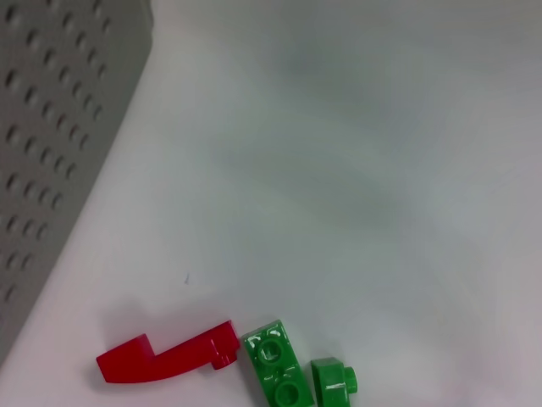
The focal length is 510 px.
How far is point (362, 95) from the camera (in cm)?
21.0
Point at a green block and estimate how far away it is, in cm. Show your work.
Location: (272, 355)
Edge pixels: (258, 378), (298, 361)
Span in the image = sqrt((298 - 258)^2 + (378 - 361)^2) = 43 px
Physical span ≈ 1.5 cm
Depth = focal length * physical span / span in the image = 510 * 1.5 / 43 = 17.8 cm
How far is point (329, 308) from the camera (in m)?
0.20
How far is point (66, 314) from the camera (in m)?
0.19
